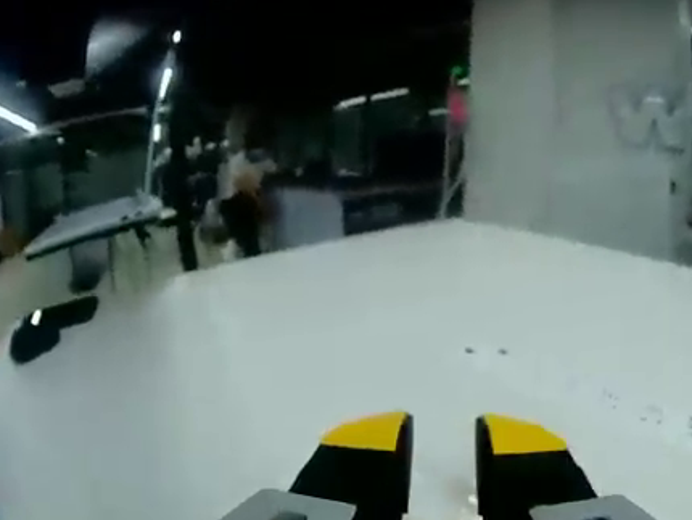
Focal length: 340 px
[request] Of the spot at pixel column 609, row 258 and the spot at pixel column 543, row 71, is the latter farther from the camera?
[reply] yes
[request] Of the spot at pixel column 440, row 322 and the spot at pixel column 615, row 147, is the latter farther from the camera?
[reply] yes
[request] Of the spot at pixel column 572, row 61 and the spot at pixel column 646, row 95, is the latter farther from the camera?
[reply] no
